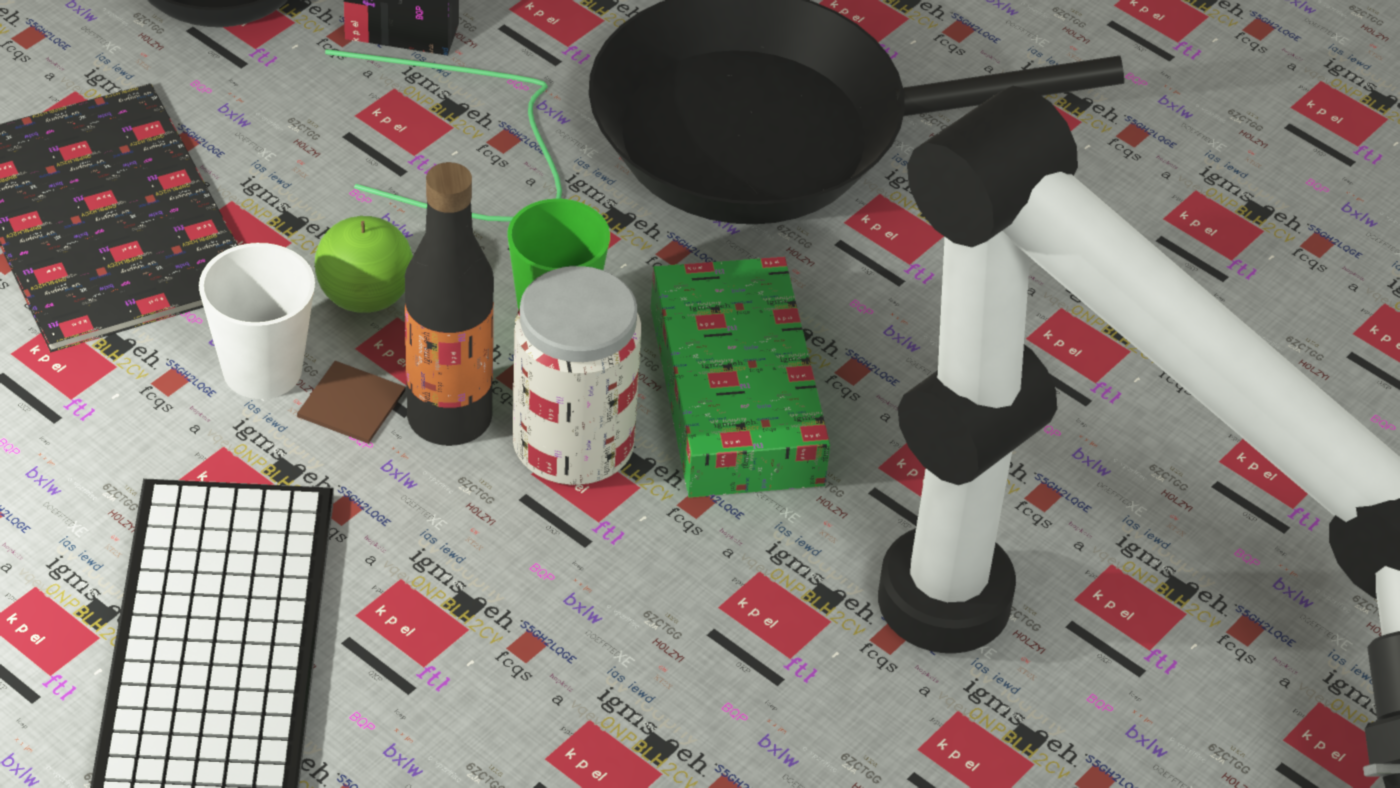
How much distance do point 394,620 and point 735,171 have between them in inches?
19.51

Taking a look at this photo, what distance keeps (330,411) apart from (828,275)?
38.7 centimetres

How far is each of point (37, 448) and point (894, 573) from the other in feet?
1.97

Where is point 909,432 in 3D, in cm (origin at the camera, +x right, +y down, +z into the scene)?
(13.3, 2.4, 211.7)

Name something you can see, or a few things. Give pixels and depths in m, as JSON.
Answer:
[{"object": "tile", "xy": [351, 402], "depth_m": 2.350}]

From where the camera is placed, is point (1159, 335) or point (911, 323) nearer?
point (1159, 335)

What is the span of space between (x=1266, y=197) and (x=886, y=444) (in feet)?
1.31

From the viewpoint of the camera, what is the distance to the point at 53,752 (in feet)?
7.02

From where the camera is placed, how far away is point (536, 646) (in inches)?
87.36

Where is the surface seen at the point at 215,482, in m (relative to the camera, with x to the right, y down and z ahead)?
(-0.331, 0.060, 2.281)

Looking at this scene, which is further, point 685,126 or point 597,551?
point 685,126

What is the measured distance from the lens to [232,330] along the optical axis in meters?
2.29

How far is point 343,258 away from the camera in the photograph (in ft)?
7.77

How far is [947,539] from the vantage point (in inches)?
85.57

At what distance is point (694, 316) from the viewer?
236.8 cm

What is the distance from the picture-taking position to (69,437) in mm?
2320

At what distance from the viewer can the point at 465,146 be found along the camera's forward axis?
2537 millimetres

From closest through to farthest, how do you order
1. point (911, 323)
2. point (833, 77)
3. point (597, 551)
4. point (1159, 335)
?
1. point (1159, 335)
2. point (597, 551)
3. point (911, 323)
4. point (833, 77)
